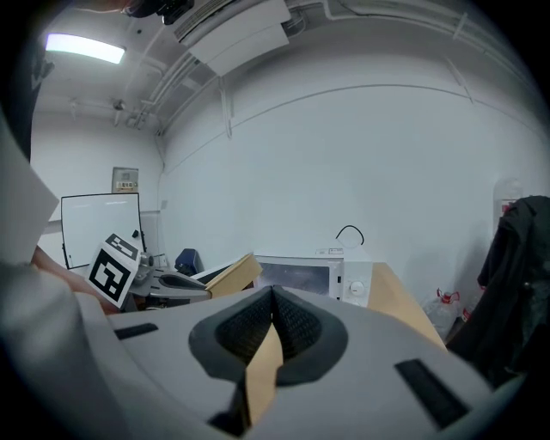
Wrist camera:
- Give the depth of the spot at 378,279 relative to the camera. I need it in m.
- It's roughly 0.550 m from the lens.
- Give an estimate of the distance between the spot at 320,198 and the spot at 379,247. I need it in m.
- I get 0.527 m.
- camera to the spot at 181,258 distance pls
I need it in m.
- Approximately 1.414 m.
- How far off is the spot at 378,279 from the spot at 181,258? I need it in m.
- 1.954 m or so.
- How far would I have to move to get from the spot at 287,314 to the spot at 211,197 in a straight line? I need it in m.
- roughly 1.390 m
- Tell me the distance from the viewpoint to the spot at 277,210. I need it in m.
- Estimated at 0.995 m.
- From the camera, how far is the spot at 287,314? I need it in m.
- About 0.081 m from the camera.
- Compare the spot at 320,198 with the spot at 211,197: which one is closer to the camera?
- The spot at 320,198 is closer to the camera.
